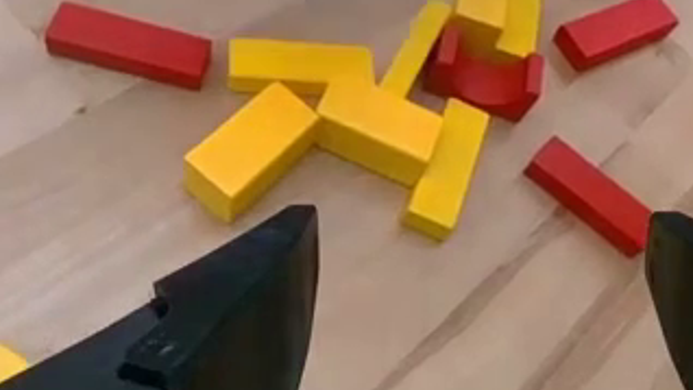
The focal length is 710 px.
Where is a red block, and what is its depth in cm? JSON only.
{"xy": [116, 42], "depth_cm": 34.5}
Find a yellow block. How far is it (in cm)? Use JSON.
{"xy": [258, 142], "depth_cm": 32.5}
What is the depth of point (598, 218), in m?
0.379
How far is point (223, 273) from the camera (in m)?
0.082
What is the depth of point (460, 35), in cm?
40.7
